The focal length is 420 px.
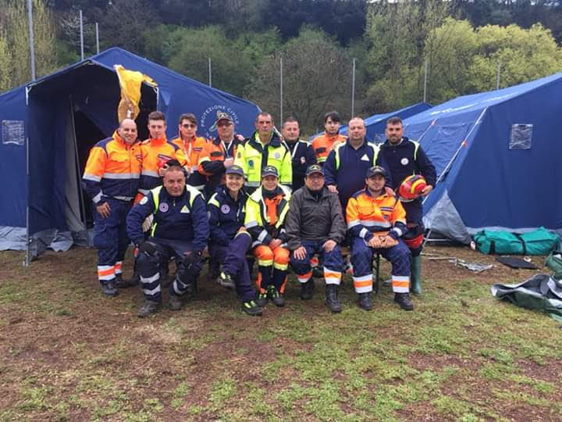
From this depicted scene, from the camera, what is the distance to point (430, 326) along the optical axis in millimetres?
3455

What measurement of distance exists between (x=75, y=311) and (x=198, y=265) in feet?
4.04

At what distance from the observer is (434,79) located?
25.7m

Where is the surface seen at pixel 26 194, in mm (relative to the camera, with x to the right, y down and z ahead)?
(-3642, -229, 5996)

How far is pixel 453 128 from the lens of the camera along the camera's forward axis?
22.6 ft

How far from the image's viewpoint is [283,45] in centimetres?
3997

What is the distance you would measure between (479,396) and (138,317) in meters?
2.68

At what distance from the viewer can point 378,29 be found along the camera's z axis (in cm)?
3259

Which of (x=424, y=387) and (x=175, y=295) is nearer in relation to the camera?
(x=424, y=387)

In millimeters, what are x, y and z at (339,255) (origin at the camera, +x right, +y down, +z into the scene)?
(541, 405, 3852)

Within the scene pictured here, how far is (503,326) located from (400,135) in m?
1.99

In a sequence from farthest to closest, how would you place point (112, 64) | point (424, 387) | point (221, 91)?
1. point (221, 91)
2. point (112, 64)
3. point (424, 387)

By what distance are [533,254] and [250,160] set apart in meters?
4.26

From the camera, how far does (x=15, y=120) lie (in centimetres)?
596

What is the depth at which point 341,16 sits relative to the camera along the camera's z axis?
43.6 m

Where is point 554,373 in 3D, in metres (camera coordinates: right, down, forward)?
(1.80, 1.06, 2.75)

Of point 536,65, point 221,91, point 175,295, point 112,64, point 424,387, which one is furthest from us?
point 536,65

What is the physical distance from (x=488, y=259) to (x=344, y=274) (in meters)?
2.27

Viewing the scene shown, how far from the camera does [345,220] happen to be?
4211mm

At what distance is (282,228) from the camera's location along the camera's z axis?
13.2 feet

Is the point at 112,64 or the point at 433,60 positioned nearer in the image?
the point at 112,64

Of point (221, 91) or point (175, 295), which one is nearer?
point (175, 295)

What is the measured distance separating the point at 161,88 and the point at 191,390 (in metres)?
4.20
